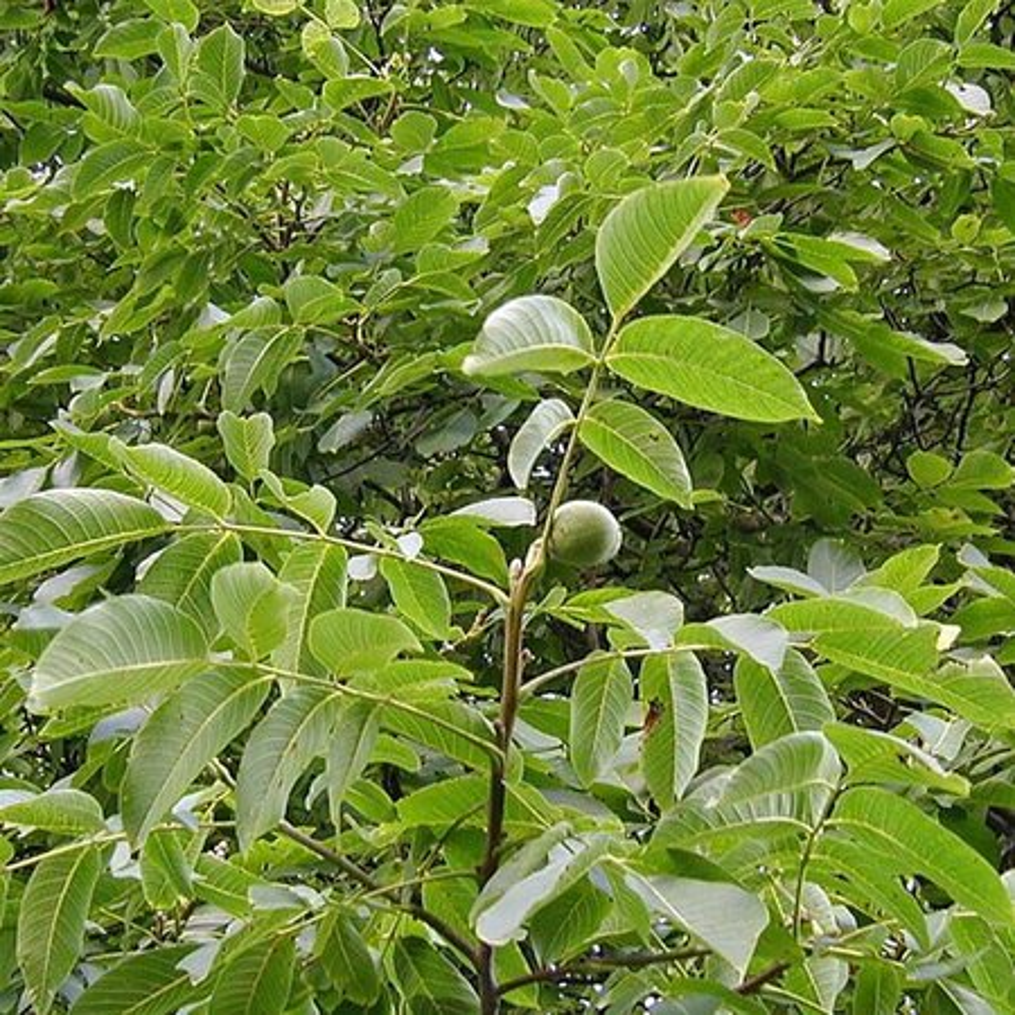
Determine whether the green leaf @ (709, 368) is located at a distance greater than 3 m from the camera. no
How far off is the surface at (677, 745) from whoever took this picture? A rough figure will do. approx. 1.5 m
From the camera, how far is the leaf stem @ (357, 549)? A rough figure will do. approx. 1.5 m
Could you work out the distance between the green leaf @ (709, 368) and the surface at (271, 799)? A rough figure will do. approx. 0.4 m
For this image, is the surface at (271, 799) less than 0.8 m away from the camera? no
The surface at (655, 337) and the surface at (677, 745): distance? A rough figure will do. approx. 0.3 m
